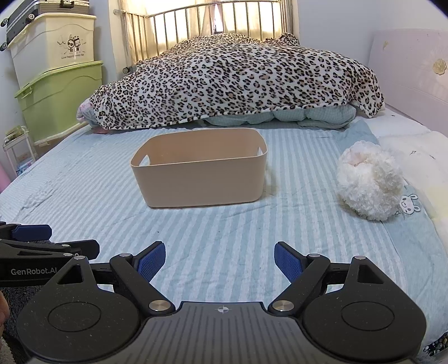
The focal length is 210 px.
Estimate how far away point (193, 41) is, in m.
1.363
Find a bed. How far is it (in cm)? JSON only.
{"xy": [224, 230], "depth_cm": 39.7}
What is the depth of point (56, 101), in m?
0.902
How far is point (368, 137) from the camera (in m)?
0.636
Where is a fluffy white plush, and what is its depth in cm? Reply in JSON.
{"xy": [370, 182], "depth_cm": 35.4}
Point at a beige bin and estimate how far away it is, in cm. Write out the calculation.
Position in the image: (199, 174)
Edge pixels: (133, 172), (265, 163)
Apparent size = √((265 − 133)² + (172 − 163)²) = 132 px
True size ≈ 27.0 cm
Distance from the camera = focal length × true size / apparent size = 210 × 27.0 / 132 = 43.0 cm
